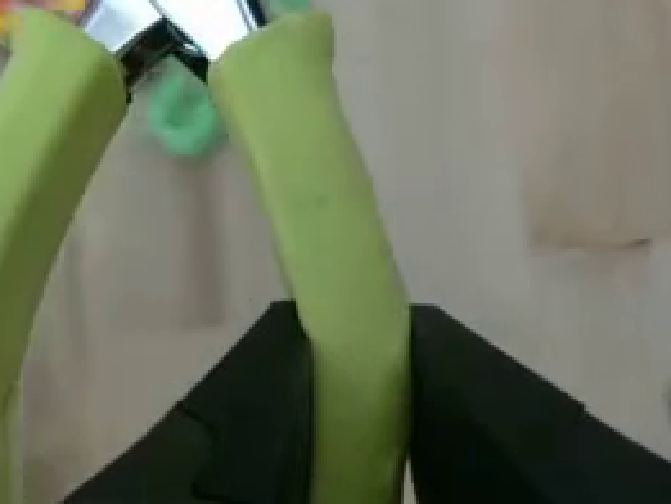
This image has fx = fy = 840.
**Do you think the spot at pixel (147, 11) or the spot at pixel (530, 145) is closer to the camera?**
The spot at pixel (147, 11)

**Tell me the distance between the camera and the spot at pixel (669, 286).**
24.0 cm

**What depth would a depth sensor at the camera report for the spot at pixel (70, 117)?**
9.6 cm

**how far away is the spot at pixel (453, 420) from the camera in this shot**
8.1 cm

